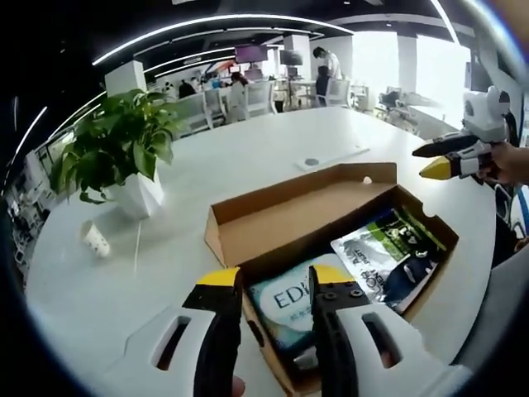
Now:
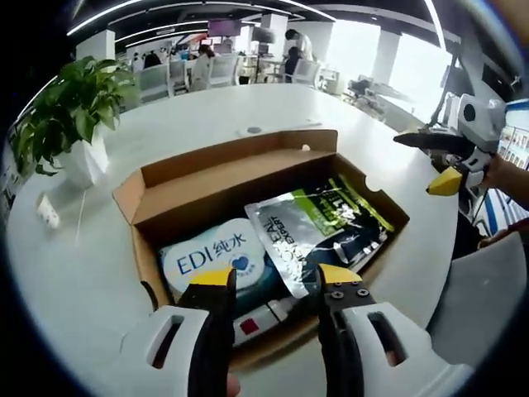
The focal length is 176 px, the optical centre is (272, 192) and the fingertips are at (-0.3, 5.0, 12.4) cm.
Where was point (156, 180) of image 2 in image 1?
[228, 217]
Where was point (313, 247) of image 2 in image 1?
[390, 272]
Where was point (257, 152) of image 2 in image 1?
[322, 186]
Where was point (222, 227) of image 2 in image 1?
[314, 263]
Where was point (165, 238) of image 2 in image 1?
[255, 275]
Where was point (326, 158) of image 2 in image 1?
[390, 191]
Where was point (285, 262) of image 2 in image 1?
[371, 288]
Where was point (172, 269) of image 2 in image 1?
[269, 304]
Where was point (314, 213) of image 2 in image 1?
[387, 243]
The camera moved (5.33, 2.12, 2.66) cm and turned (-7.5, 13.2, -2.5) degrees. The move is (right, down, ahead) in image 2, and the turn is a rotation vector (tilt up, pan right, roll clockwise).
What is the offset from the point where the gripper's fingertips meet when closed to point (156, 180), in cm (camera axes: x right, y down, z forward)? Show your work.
Same point in image 1: (228, 217)
Lens distortion: too large to triangulate
Depth ~ 26.1 cm
Right of the camera ~ -20.4 cm
Down from the camera ~ -2.1 cm
Offset = (right, down, depth) - fingertips = (-20.4, -2.1, 26.1) - (-0.3, 5.0, 12.4) = (-20.1, -7.1, 13.7) cm
Between the fingers? no
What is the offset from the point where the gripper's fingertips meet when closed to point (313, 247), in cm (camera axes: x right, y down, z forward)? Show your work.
Same point in image 1: (390, 272)
Lens distortion: too large to triangulate
Depth ~ 17.2 cm
Right of the camera ~ 4.3 cm
Down from the camera ~ 5.7 cm
Offset = (right, down, depth) - fingertips = (4.3, 5.7, 17.2) - (-0.3, 5.0, 12.4) = (4.6, 0.7, 4.8) cm
Between the fingers? no
